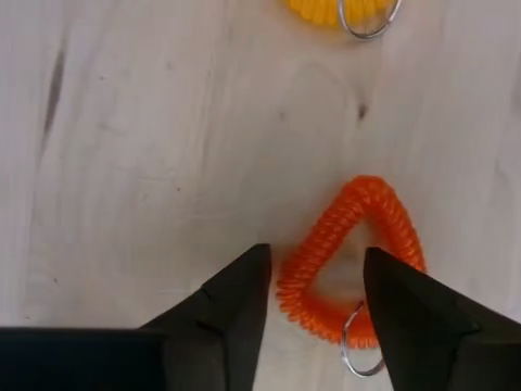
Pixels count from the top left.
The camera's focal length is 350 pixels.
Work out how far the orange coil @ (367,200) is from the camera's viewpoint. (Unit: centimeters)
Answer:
It's roughly 9.7 cm from the lens.
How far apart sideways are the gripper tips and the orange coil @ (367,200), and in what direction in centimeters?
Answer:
Approximately 1.4 cm right.
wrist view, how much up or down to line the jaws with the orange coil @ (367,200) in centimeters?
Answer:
2.2 cm up in the wrist view.
